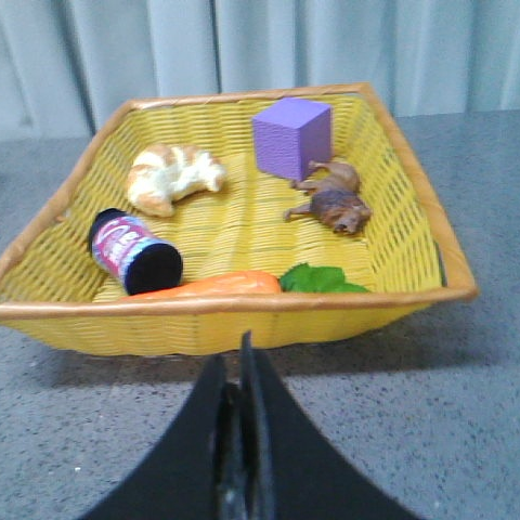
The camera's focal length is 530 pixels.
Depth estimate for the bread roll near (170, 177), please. approx. 20.3in
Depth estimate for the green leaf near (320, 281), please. approx. 12.8in
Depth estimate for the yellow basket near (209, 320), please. approx. 11.7in
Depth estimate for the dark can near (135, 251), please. approx. 14.6in
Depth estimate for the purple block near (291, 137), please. approx. 20.3in
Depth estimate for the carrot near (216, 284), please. approx. 13.5in
